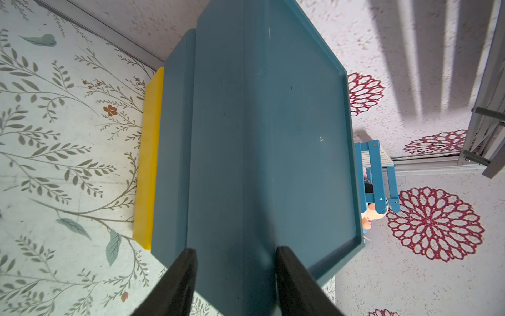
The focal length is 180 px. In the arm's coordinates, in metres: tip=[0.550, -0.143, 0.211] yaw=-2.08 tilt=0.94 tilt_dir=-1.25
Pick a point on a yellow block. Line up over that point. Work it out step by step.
Yellow block: at (144, 192)
Spot straight below the gripper: (240, 256)
Offset right in the image ≈ -0.010 m
Offset up in the image ≈ 0.030 m
Image right, in the arm's axes = (cos(yaw), sin(yaw)) = (cos(-2.08), sin(-2.08)) = (-0.487, -0.873)
Image up, in the arm's axes = (-sin(yaw), cos(yaw)) = (0.873, -0.487)
Move = offset right × image right + offset up × image up = -0.010 × (-0.487, -0.873) + 0.030 × (0.873, -0.487) = (0.031, -0.006) m
Target = tip + move = (0.550, -0.143) + (0.031, -0.006) = (0.581, -0.149) m
Length of the move = √(0.031² + (-0.006)²) = 0.032 m
Lined up already (within 0.02 m)? 0.032 ≥ 0.02, so no
